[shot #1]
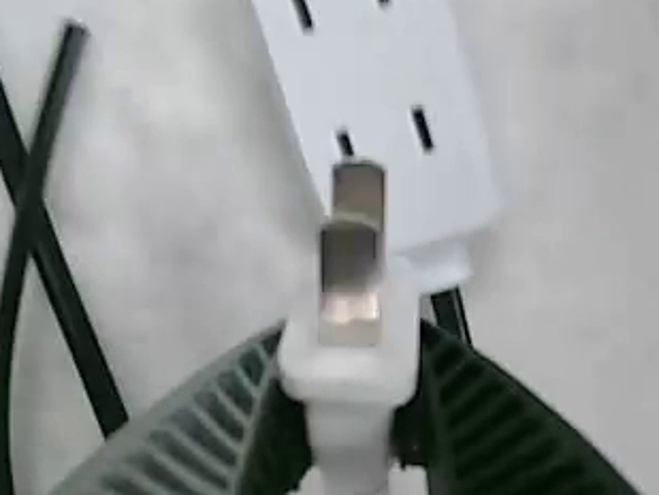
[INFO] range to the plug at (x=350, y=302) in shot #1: 10.9cm
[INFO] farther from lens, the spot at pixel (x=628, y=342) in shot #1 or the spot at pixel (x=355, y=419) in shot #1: the spot at pixel (x=628, y=342) in shot #1
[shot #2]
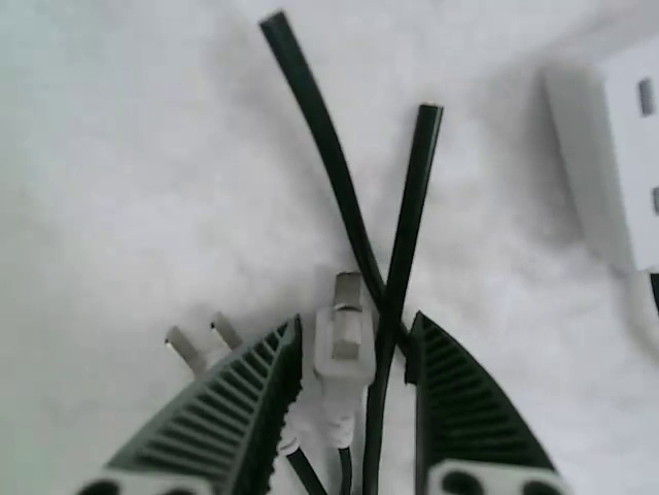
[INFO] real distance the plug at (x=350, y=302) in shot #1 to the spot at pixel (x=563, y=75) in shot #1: 6.7cm
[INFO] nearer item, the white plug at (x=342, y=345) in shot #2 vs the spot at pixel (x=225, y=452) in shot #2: the spot at pixel (x=225, y=452) in shot #2
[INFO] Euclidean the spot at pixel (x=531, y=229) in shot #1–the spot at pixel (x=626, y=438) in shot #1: 4.0cm
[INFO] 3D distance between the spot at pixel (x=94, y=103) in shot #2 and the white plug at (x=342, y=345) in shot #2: 7.5cm
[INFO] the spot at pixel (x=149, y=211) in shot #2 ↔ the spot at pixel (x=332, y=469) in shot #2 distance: 10.1cm
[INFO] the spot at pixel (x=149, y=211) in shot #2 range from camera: 11.1cm
